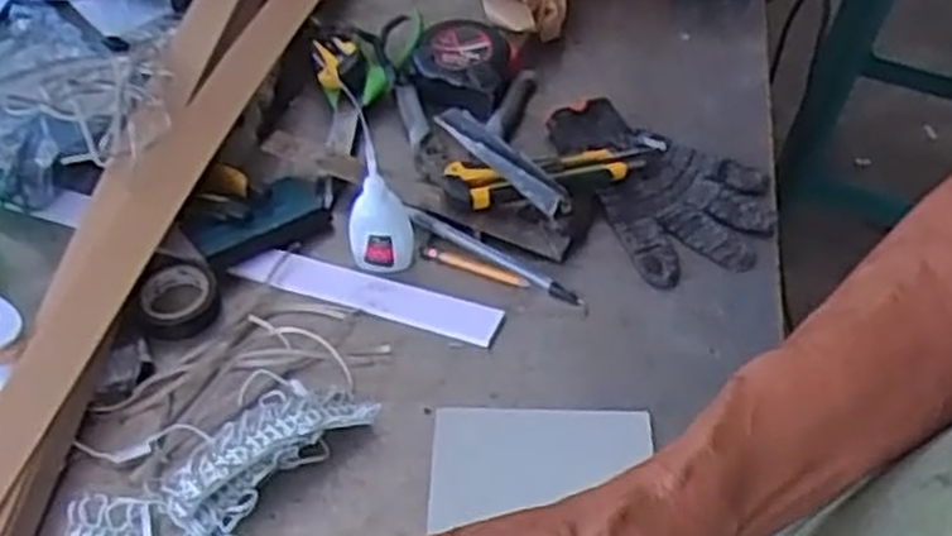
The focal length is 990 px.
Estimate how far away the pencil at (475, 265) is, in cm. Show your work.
Edges: (422, 249), (530, 285)
Physical size across the line of sight ≈ 8.3 cm
Apparent size = sqrt((530 - 422)^2 + (285 - 249)^2) = 114 px
Distance = focal length * physical size / apparent size = 990 * 8.3 / 114 = 72.1 cm
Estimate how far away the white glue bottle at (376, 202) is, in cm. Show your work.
Edges: (355, 97), (361, 269)
Physical size across the line of sight ≈ 12.1 cm
Apparent size = sqrt((361 - 355)^2 + (269 - 97)^2) = 172 px
Distance = focal length * physical size / apparent size = 990 * 12.1 / 172 = 69.6 cm
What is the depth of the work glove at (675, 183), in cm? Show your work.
Edges: (546, 126), (774, 232)
Physical size across the line of sight ≈ 19.6 cm
Apparent size = sqrt((774 - 546)^2 + (232 - 126)^2) = 251 px
Distance = focal length * physical size / apparent size = 990 * 19.6 / 251 = 77.3 cm
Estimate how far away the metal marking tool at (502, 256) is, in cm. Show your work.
Edges: (406, 210), (583, 303)
Physical size across the line of sight ≈ 14.7 cm
Apparent size = sqrt((583 - 406)^2 + (303 - 210)^2) = 200 px
Distance = focal length * physical size / apparent size = 990 * 14.7 / 200 = 72.8 cm
